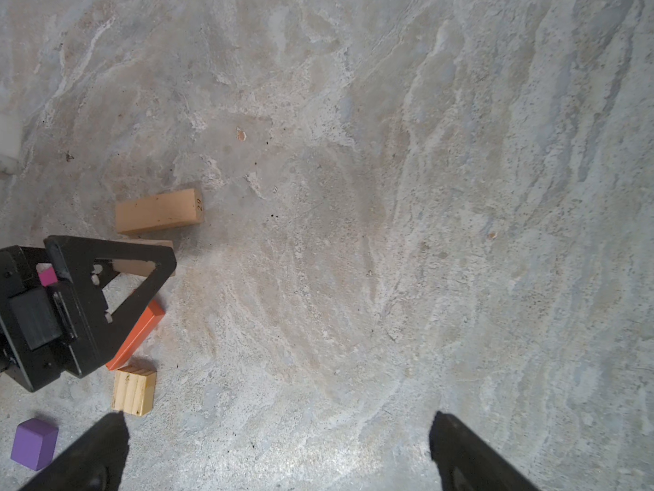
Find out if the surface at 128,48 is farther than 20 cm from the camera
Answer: yes
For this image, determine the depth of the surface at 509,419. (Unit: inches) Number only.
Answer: 8.8
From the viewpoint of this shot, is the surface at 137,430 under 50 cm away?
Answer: yes
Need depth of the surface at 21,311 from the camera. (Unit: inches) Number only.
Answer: 4.8
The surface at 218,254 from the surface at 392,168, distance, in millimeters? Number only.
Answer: 150
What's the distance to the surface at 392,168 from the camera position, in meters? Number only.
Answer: 0.244
